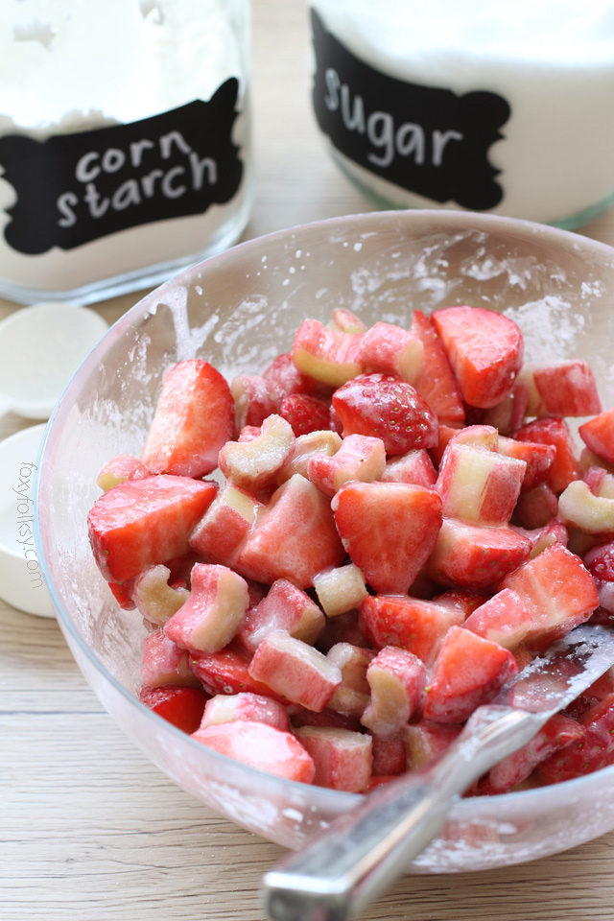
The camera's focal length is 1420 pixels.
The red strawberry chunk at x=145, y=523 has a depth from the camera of 15 inches.
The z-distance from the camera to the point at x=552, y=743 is 14 inches.
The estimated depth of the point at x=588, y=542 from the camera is 15 inches.
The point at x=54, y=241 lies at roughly 19 inches from the camera.
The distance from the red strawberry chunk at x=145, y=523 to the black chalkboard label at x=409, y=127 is 7 inches.
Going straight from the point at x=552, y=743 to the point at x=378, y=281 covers 7 inches.
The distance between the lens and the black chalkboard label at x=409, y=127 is 19 inches.
